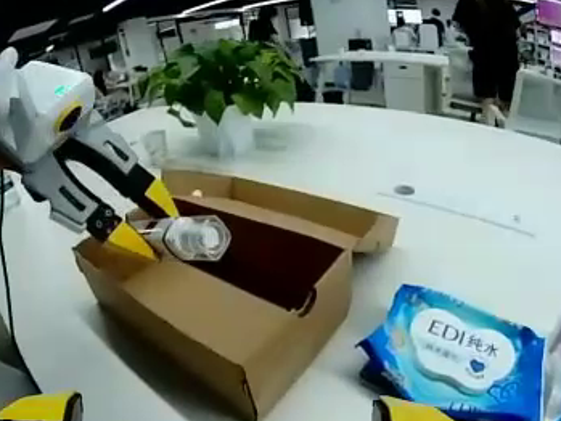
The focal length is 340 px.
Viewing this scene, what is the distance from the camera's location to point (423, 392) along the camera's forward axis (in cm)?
23.2

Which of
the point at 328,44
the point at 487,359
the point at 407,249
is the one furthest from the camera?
the point at 328,44

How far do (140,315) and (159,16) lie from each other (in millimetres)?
6748

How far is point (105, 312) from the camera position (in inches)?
15.03

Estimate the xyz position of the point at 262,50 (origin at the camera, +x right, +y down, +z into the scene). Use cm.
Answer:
(-3.0, -38.2, 74.8)

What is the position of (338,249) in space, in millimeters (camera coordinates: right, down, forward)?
(54, 36, 312)

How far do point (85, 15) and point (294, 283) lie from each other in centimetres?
683.3

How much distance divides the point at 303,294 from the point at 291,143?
0.566 metres

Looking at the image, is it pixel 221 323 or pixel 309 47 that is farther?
pixel 309 47

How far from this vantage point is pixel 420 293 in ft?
1.040

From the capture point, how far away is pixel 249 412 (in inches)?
9.31

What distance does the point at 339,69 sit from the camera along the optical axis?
15.403 feet

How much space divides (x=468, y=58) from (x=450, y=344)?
312.6cm

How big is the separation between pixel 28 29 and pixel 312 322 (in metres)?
6.715

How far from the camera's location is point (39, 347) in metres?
0.326

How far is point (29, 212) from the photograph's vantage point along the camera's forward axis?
721 millimetres

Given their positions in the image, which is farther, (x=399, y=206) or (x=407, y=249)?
(x=399, y=206)

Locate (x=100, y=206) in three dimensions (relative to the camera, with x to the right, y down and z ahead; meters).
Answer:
(-0.138, -0.005, 0.237)

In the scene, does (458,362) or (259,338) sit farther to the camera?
(259,338)

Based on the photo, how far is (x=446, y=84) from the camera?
113.87 inches

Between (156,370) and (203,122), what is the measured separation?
627 millimetres

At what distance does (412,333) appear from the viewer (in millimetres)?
280

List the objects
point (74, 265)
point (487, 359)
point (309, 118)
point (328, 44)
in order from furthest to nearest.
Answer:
point (328, 44), point (309, 118), point (74, 265), point (487, 359)
